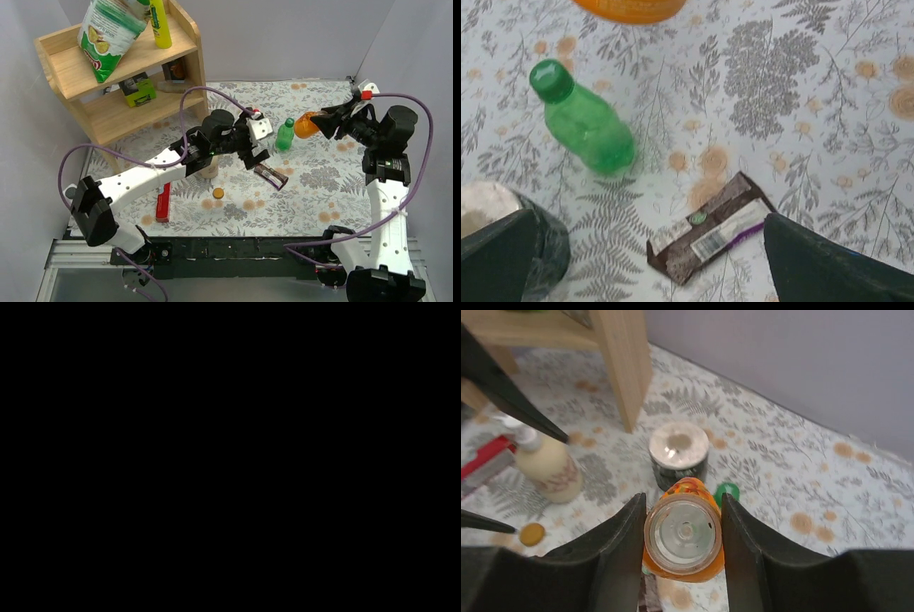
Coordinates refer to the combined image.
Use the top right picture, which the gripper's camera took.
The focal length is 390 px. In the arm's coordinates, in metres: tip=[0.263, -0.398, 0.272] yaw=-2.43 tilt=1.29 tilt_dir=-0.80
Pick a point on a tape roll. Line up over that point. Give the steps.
Tape roll: at (493, 198)
Going straight down, the gripper lands at: (711, 294)
Gap right in the picture ≈ -0.177 m
Gap up in the picture ≈ 0.073 m
Picture right, in the arm's axes = (cos(yaw), sin(yaw)) = (cos(-2.43), sin(-2.43)) = (-0.757, -0.653)
Picture up, in the arm's axes = (-sin(yaw), cos(yaw)) = (0.653, -0.757)
Move = gap right × picture right + gap up × picture up = -0.177 × (-0.757, -0.653) + 0.073 × (0.653, -0.757) = (0.182, 0.060) m
Goal = tip + move = (0.263, -0.398) + (0.182, 0.060) = (0.445, -0.338) m
Distance to move = √(0.182² + 0.060²) = 0.192 m
Lined up already (within 0.02 m)? 0.192 ≥ 0.02, so no
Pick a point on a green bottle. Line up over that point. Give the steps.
Green bottle: at (586, 121)
Going straight down, the gripper lands at: (711, 294)
Gap right in the picture ≈ -0.089 m
Gap up in the picture ≈ 0.134 m
Picture right, in the arm's axes = (cos(yaw), sin(yaw)) = (cos(-2.43), sin(-2.43)) = (-0.757, -0.653)
Picture up, in the arm's axes = (-sin(yaw), cos(yaw)) = (0.653, -0.757)
Move = gap right × picture right + gap up × picture up = -0.089 × (-0.757, -0.653) + 0.134 × (0.653, -0.757) = (0.155, -0.043) m
Goal = tip + move = (0.263, -0.398) + (0.155, -0.043) = (0.418, -0.441) m
Distance to move = √(0.155² + (-0.043)²) = 0.161 m
Lined up already (within 0.02 m)? 0.161 ≥ 0.02, so no
